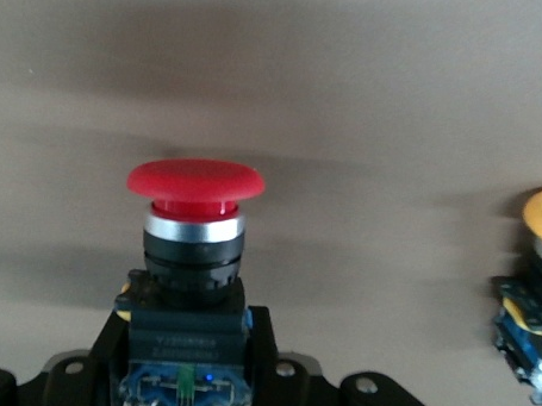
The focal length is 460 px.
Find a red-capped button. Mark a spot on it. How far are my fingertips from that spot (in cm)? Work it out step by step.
Where the fingertips would meet: at (194, 333), depth: about 16.4 cm
Red-capped button: at (188, 188), depth: about 12.2 cm
Ahead = object depth - fingertip depth = 12.2 - 16.4 = -4.2 cm
Right of the fingertips: about 0.1 cm
Down from the fingertips: about -5.4 cm
Distance = sqrt(ahead^2 + right^2 + down^2) = sqrt((-4.2)^2 + 0.1^2 + (-5.4)^2) = 6.8 cm
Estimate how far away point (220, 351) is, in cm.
12.5
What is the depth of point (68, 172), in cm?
16.4
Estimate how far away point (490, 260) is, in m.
0.179
